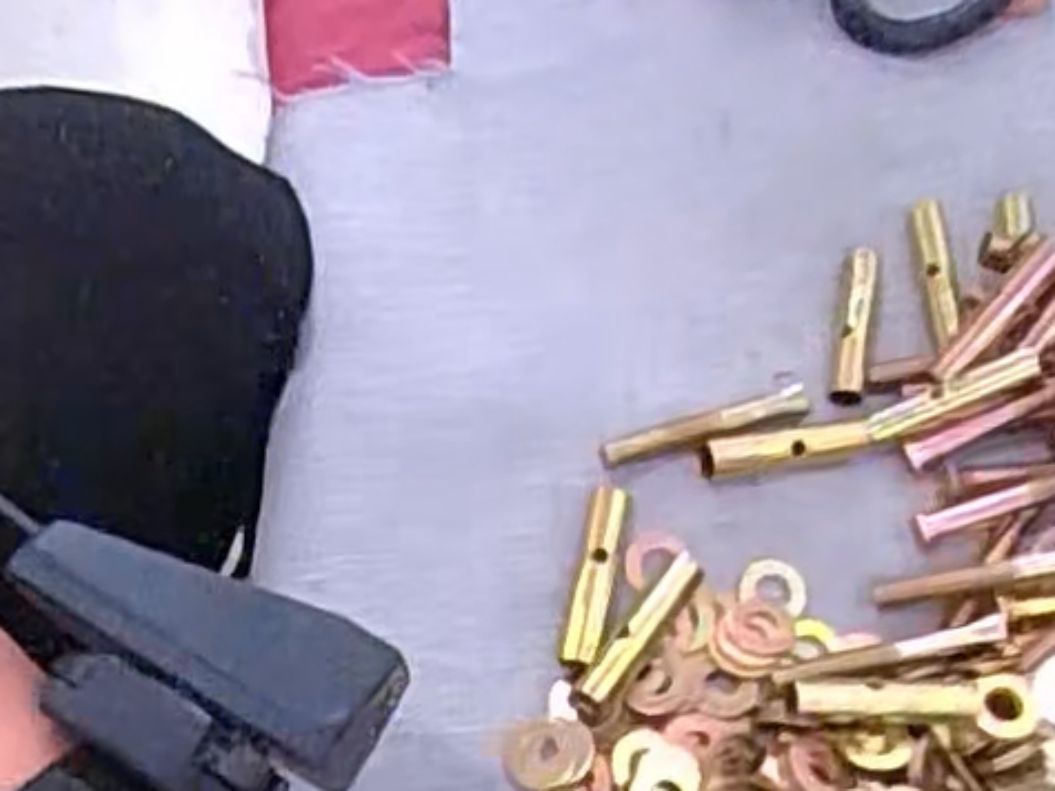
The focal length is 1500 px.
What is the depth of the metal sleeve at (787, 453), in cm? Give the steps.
Edge pixels: (700, 462), (872, 436)
Real size ≈ 4.2 cm
Size in pixels = √((872 − 700)² + (462 − 436)²) = 174 px
Depth = focal length × real size ÷ size in pixels = 1500 × 4.2 ÷ 174 = 36.2 cm
